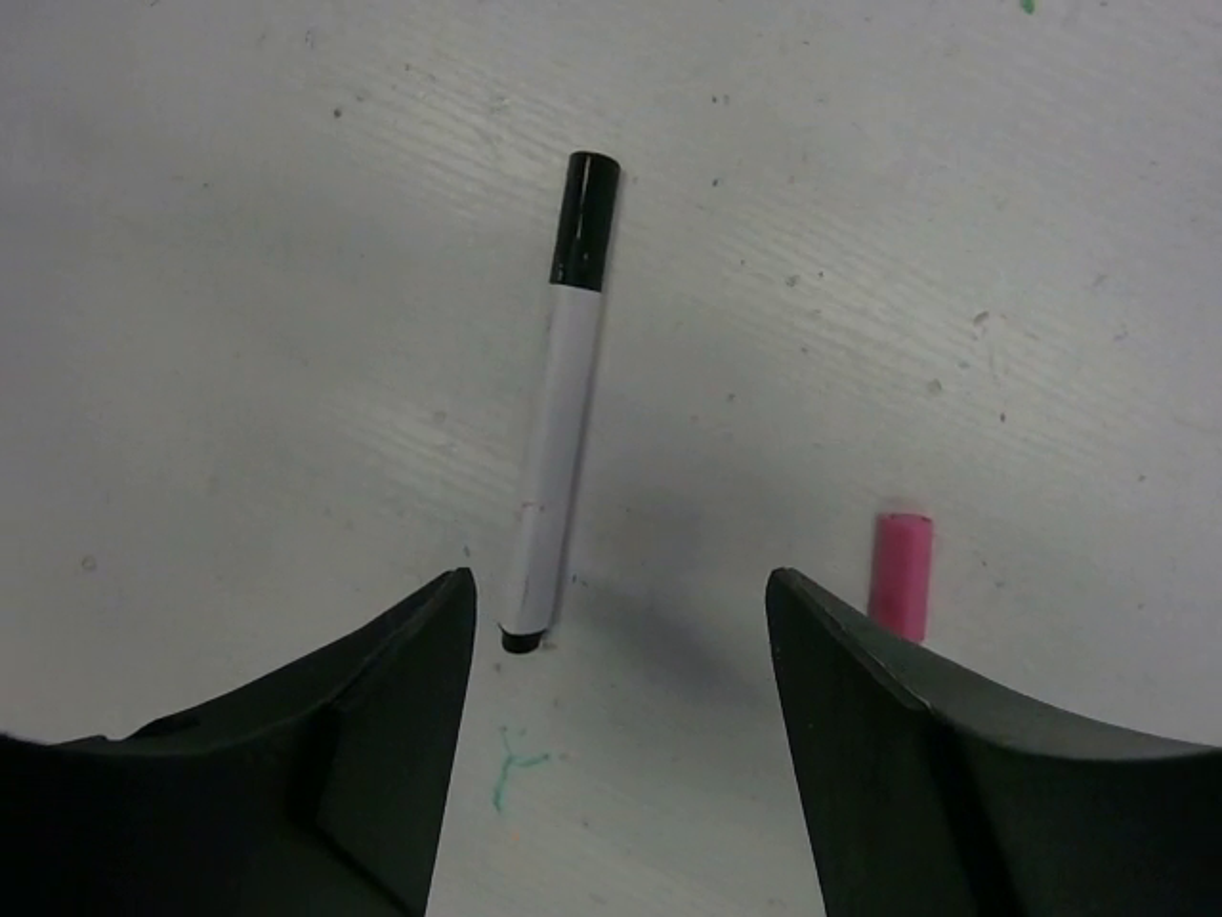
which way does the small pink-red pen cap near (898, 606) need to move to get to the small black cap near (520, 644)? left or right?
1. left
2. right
1
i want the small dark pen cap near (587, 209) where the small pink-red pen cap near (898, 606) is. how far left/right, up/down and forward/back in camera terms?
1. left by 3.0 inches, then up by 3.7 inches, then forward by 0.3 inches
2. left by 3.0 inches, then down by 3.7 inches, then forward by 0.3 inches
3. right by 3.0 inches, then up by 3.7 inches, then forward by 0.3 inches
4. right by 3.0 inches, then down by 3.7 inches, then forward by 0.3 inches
4
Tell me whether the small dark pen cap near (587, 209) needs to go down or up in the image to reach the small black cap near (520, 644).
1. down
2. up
1
